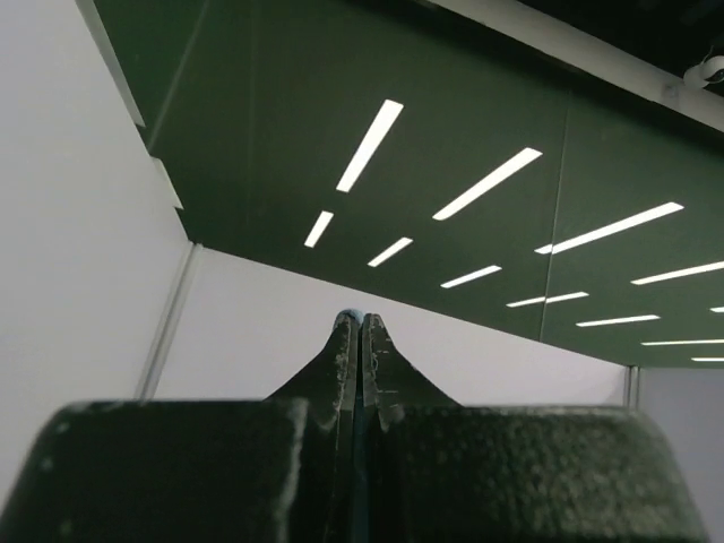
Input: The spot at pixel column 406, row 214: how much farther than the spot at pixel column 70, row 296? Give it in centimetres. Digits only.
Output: 75.2
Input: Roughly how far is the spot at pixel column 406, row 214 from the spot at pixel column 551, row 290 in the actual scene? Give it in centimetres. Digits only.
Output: 58.1
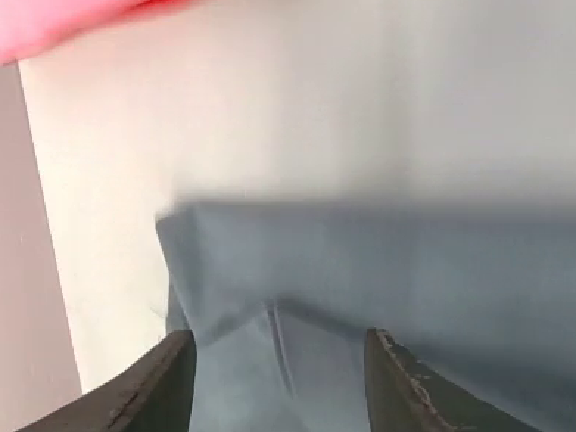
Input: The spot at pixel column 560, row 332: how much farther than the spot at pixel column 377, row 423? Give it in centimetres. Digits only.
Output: 4.2
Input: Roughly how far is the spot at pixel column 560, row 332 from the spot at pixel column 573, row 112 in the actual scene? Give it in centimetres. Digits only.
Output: 6.4
